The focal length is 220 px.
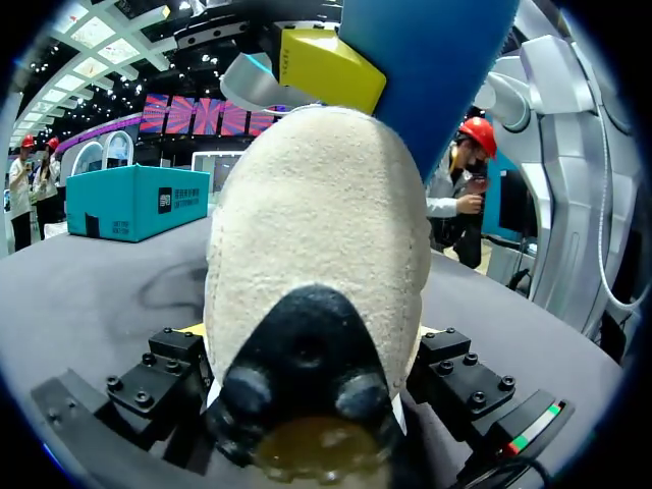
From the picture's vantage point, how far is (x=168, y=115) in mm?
4264

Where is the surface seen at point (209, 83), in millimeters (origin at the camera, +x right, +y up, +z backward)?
(-3206, 4706, -4374)

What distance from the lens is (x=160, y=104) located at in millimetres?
4013

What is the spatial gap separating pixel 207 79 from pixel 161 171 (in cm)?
679.1

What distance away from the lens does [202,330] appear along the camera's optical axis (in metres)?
0.075

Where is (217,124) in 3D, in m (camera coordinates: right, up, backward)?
(-2.890, 3.394, -4.974)

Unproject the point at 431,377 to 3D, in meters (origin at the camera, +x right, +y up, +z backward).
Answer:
(0.038, -0.046, -0.056)

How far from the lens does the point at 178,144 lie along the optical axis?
4721 mm

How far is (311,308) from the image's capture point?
0.045 meters

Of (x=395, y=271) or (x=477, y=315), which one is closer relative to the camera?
(x=395, y=271)

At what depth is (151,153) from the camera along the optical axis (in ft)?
14.575

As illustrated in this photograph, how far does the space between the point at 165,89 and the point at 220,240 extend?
24.663ft

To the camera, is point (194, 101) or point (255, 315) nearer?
point (255, 315)

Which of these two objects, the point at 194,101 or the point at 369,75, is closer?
the point at 369,75

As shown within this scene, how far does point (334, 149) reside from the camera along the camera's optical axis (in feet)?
0.165

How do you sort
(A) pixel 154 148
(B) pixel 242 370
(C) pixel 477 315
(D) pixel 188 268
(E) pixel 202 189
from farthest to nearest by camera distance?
(A) pixel 154 148
(E) pixel 202 189
(D) pixel 188 268
(C) pixel 477 315
(B) pixel 242 370

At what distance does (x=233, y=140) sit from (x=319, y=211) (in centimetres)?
648.8

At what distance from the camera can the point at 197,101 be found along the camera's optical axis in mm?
4481

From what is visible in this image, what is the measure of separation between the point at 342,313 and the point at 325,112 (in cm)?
5.2

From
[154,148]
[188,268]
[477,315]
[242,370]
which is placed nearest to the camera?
[242,370]

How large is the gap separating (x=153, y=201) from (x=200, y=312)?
32.0 centimetres

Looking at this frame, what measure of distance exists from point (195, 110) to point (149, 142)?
1.669 m

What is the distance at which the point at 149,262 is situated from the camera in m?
0.225
